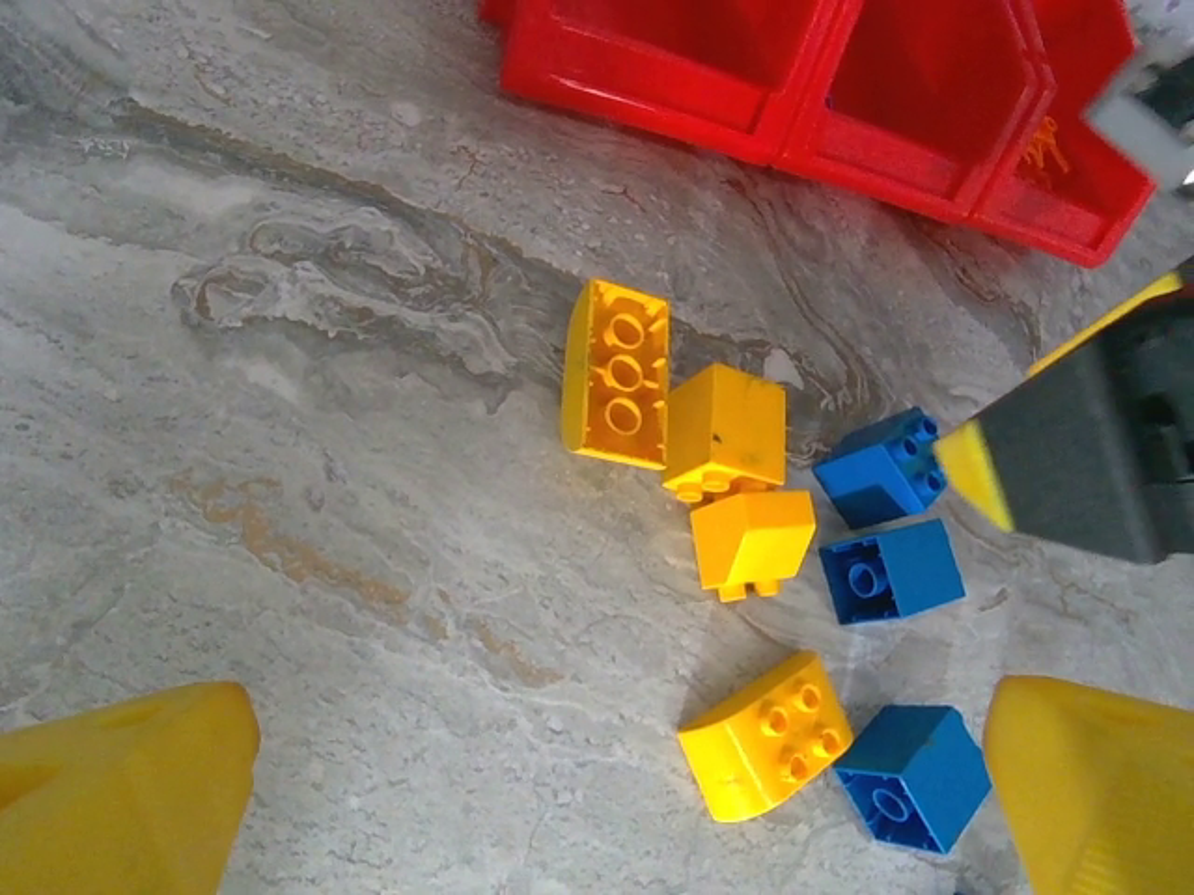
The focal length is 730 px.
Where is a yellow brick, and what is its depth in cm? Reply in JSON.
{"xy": [728, 414], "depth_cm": 25.2}
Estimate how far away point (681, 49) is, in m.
0.334
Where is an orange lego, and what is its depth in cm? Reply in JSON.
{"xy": [752, 750], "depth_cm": 23.2}
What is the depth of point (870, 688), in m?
0.287
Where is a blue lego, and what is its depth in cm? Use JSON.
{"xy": [898, 573], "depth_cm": 26.9}
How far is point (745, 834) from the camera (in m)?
0.245
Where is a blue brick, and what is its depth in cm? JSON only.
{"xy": [915, 778], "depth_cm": 24.5}
